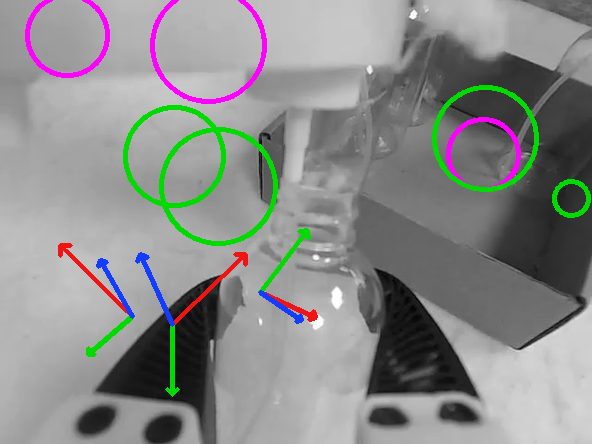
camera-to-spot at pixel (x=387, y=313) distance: 105 millimeters
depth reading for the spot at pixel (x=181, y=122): 289 millimeters
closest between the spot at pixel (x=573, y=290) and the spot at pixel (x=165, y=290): The spot at pixel (x=573, y=290)
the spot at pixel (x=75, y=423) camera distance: 69 millimeters
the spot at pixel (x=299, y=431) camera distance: 179 millimeters
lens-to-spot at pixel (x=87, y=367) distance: 189 millimeters
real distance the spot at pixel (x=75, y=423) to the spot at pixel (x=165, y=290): 148 millimeters
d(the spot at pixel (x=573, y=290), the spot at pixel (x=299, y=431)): 128 millimeters
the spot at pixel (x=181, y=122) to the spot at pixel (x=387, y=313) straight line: 231 millimeters
